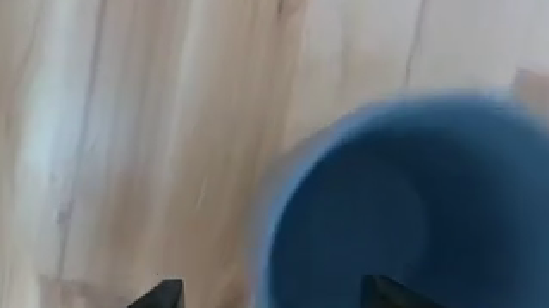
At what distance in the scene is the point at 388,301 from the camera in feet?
0.303

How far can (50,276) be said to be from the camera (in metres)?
0.214

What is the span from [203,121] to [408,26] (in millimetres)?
91

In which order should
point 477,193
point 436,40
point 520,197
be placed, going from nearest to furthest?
point 520,197, point 477,193, point 436,40

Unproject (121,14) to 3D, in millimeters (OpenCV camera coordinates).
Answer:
(-60, -54, 219)

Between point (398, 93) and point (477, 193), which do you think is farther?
point (398, 93)

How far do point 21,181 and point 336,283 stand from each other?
13.4 centimetres

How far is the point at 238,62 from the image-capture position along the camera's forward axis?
22.6 centimetres

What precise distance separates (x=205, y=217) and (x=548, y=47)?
0.158 metres

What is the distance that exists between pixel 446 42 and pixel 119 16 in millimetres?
132

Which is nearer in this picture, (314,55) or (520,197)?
(520,197)

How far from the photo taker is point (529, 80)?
245 millimetres

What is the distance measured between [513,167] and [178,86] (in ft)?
0.408

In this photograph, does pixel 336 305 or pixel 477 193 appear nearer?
pixel 477 193

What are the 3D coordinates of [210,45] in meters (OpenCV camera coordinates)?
(-0.026, -0.043, 0.224)

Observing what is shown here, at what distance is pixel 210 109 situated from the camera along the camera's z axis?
0.736 ft

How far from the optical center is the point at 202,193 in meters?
0.224

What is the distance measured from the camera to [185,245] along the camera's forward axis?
22.3 centimetres

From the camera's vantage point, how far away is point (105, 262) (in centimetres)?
21.8

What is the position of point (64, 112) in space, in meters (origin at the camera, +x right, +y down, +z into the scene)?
(-0.083, -0.016, 0.215)

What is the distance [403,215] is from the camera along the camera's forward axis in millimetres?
234

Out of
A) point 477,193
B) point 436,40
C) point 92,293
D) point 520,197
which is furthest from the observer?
point 436,40

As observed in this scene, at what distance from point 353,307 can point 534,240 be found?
0.089 m
